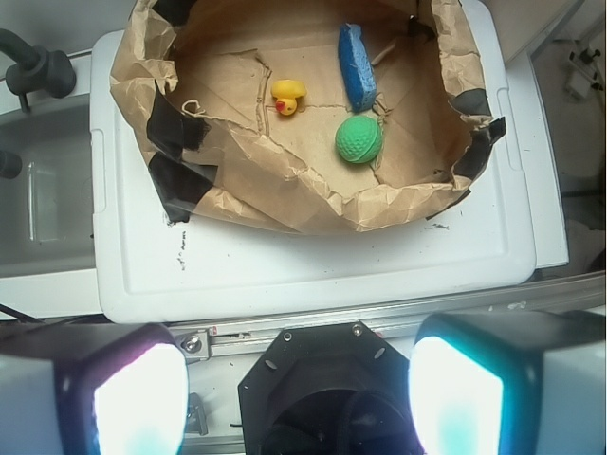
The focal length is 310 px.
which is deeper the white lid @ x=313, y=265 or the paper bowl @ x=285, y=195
The white lid.
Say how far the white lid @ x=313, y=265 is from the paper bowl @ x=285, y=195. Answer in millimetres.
112 millimetres.
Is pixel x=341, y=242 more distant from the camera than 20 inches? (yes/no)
No.
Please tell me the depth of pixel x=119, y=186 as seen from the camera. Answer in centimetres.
30 centimetres.
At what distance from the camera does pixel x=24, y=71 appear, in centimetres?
30 centimetres.
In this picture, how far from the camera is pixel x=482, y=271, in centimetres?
28 centimetres.
